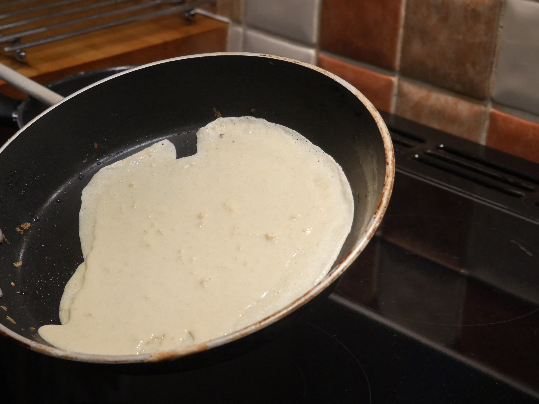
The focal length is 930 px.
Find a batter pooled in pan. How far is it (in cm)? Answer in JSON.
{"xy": [201, 240], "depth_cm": 67.2}
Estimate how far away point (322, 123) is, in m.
0.73
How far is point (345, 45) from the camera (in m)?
0.93
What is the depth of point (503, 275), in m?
0.72
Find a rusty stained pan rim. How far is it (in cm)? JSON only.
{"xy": [231, 335], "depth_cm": 54.9}
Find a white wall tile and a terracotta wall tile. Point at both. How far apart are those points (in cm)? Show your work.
White wall tile: at (277, 46), depth ≈ 99.6 cm
Terracotta wall tile: at (441, 110), depth ≈ 87.8 cm
Difference across the image ≈ 16.1 cm
Depth difference = 99.6 − 87.8 = 11.8 cm
Distance = √(difference across the image² + depth difference²) = √(16.1² + 11.8²) = 20.0 cm
